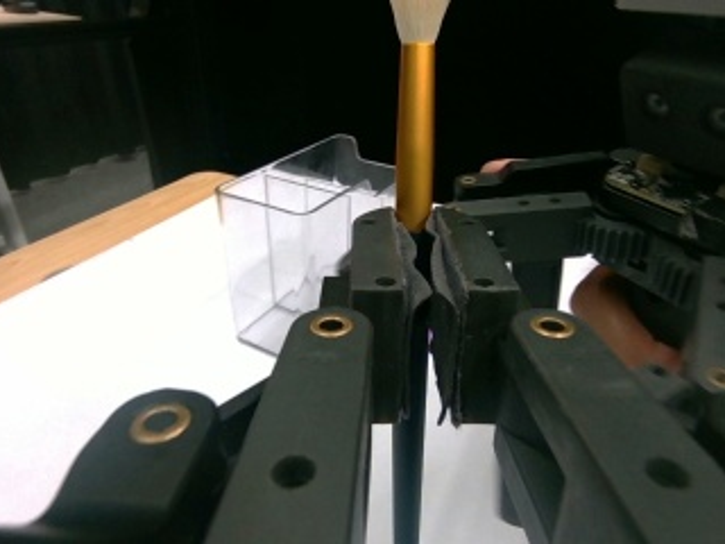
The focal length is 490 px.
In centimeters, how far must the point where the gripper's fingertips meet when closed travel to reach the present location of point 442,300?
2.2

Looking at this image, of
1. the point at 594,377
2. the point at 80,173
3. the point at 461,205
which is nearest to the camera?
the point at 594,377

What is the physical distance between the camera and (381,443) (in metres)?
0.252

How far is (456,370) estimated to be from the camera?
0.086 meters

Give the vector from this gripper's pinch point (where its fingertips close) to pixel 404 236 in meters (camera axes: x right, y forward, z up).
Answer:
(-0.004, 0.002, 0.010)

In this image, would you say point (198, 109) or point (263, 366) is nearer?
point (263, 366)

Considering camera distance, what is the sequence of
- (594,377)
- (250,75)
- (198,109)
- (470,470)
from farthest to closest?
(198,109) > (250,75) > (470,470) > (594,377)

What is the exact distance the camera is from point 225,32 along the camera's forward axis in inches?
43.58

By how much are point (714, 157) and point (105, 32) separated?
4.571ft

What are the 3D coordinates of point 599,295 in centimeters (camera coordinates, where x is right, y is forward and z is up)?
(8.4, 17.1, -0.8)

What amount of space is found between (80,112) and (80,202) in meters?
0.364

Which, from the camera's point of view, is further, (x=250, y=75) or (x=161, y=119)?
(x=161, y=119)

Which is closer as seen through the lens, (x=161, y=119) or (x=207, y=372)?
(x=207, y=372)

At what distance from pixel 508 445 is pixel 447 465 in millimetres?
173

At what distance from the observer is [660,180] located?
15.2cm

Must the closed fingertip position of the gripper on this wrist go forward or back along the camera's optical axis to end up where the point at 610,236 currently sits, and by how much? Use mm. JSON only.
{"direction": "forward", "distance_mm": 42}

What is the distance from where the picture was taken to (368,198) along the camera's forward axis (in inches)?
11.52

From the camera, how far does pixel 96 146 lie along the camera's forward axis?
2.167 meters

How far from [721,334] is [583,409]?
0.067 meters

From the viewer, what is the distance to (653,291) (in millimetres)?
146

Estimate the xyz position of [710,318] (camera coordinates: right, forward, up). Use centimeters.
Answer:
(7.8, 10.6, -1.0)

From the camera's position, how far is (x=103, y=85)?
6.797ft

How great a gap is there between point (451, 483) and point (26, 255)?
16.19 inches

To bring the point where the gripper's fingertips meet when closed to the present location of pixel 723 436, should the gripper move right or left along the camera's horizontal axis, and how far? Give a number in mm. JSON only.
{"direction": "right", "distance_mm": 28}

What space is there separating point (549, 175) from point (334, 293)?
10.8 centimetres

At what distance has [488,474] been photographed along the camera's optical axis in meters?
0.236

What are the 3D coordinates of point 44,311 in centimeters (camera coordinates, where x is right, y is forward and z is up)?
(-21.4, 33.7, -2.7)
